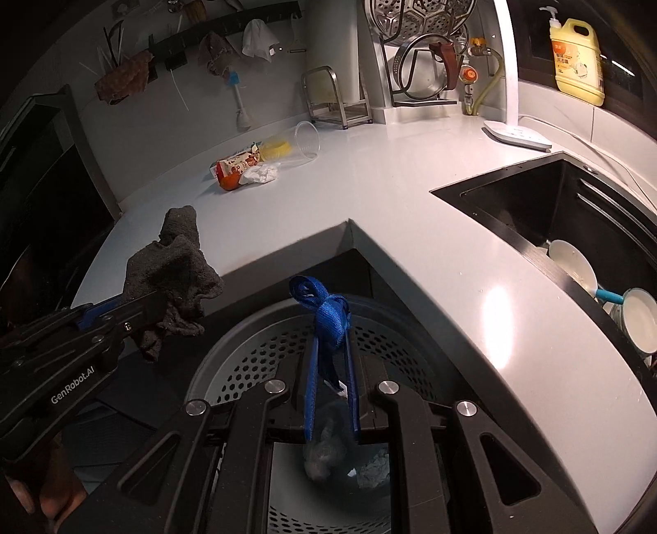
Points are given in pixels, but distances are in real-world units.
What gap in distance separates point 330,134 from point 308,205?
0.34 meters

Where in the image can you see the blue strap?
(329, 312)

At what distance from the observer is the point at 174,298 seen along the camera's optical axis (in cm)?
13.8

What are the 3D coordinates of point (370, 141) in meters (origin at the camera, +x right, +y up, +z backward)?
(0.076, 0.254, -0.411)

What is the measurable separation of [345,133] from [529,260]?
18.67 inches

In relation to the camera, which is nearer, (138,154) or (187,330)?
(187,330)

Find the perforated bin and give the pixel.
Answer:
[246, 353]

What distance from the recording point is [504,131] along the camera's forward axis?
13.28 inches

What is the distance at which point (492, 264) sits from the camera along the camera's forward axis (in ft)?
0.53

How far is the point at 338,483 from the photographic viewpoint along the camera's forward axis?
301 mm

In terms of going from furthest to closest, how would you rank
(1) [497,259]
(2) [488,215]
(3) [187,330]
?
(2) [488,215] → (1) [497,259] → (3) [187,330]

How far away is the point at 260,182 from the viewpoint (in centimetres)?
36.5

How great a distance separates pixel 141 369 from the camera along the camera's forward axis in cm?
24.6

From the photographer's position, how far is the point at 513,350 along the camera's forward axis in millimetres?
115

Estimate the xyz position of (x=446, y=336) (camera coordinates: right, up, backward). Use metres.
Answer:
(0.078, -0.037, -0.153)

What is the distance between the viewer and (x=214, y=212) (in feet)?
1.08

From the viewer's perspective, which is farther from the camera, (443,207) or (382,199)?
(382,199)

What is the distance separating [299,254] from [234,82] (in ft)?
2.05

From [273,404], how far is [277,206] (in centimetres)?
25.9
